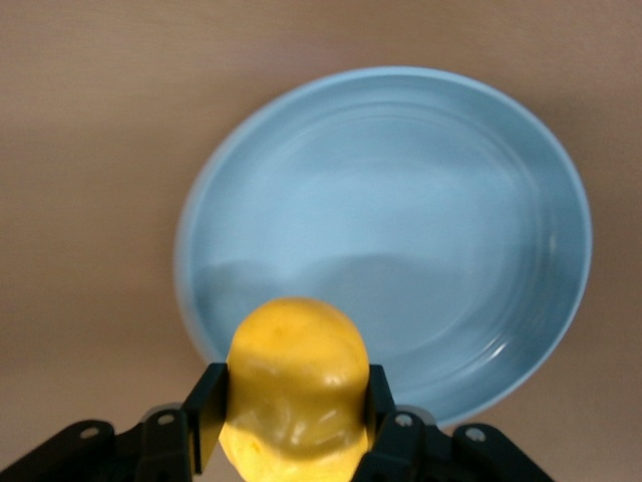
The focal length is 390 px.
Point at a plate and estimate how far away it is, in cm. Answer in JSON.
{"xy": [402, 196], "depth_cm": 19.4}
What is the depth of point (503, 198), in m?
0.189
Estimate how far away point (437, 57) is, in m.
0.175
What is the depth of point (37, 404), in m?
0.254
